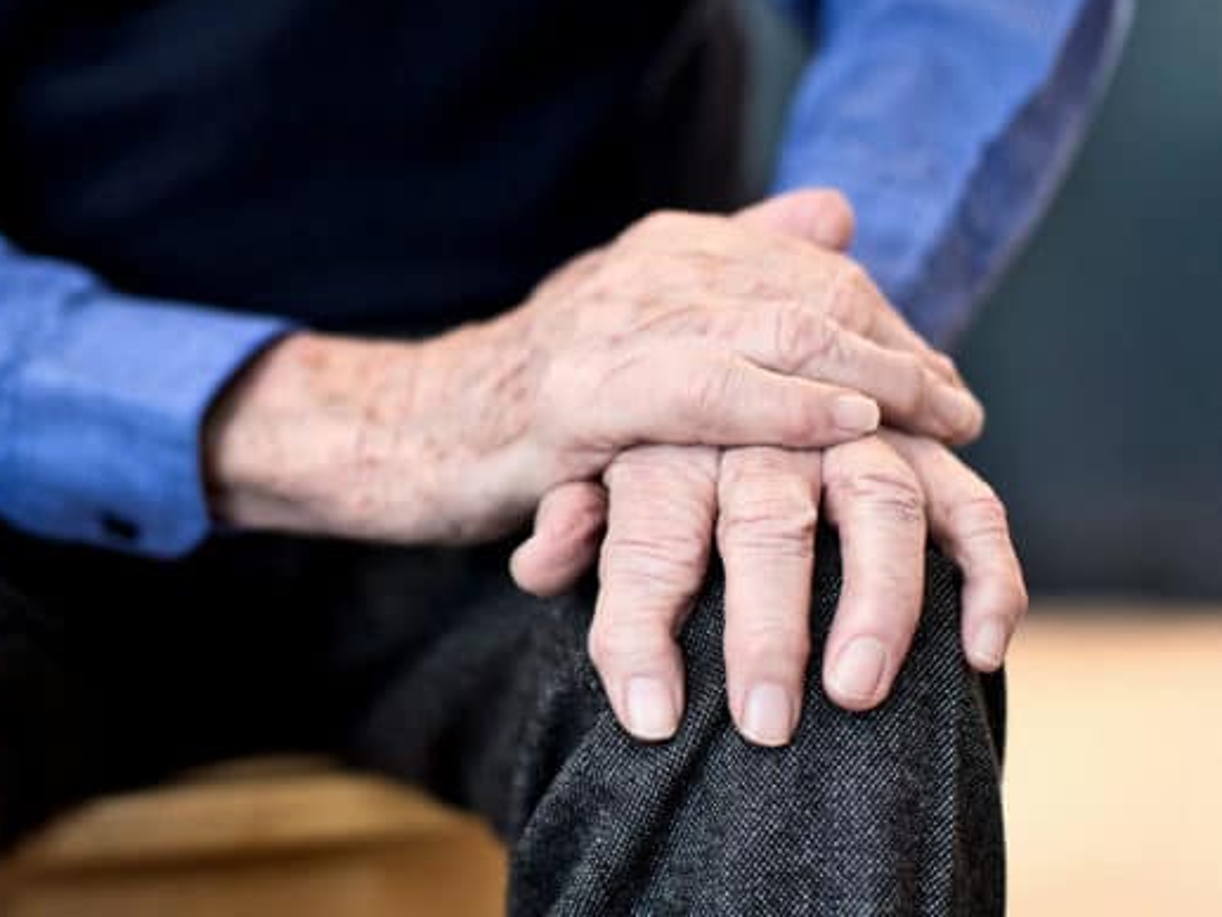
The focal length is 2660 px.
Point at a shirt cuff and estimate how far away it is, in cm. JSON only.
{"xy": [119, 421], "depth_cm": 81.7}
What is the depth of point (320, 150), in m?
0.95
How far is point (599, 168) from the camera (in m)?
1.00
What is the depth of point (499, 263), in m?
0.97
